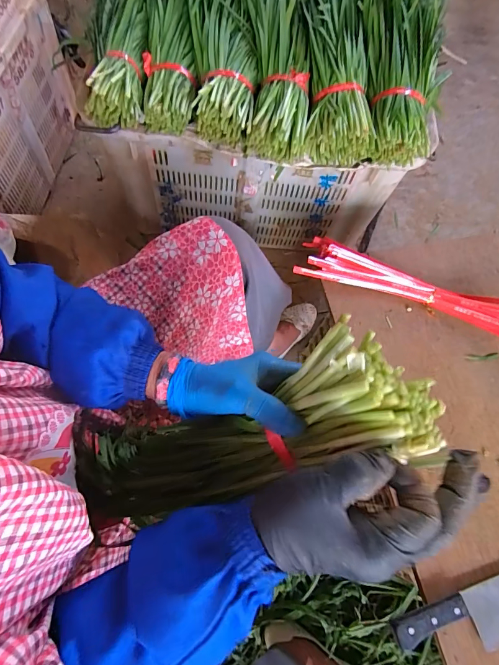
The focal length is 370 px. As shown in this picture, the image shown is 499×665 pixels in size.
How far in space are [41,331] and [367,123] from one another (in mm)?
578

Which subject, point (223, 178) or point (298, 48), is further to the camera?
point (223, 178)

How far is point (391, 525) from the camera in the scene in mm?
212

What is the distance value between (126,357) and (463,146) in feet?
4.446

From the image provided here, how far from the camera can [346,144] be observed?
601mm

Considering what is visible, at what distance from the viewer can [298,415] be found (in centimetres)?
27.2

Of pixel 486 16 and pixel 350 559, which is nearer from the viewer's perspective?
pixel 350 559

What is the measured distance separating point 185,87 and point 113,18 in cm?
21.5

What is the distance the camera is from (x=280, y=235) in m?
0.932

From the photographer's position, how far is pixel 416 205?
3.630 ft

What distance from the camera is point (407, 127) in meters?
0.588

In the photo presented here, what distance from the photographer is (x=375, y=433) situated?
238mm

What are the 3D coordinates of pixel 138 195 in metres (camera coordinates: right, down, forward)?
(-0.256, -0.312, 0.832)

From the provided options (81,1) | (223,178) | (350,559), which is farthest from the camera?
(81,1)

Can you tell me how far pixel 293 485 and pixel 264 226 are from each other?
29.39 inches

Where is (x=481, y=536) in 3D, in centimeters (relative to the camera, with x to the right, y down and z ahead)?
(30.9, 27.3, 49.8)

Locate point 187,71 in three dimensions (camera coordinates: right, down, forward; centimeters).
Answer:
(-10.6, -43.8, 62.1)

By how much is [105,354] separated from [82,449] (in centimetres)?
14.9

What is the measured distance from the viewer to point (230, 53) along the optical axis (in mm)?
622

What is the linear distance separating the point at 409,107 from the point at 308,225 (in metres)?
0.327

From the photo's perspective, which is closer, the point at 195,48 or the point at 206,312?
the point at 206,312

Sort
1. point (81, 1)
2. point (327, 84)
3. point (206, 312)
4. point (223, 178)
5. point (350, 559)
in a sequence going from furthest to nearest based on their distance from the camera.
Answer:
point (81, 1) → point (223, 178) → point (327, 84) → point (206, 312) → point (350, 559)

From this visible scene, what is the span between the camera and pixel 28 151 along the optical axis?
2.799ft
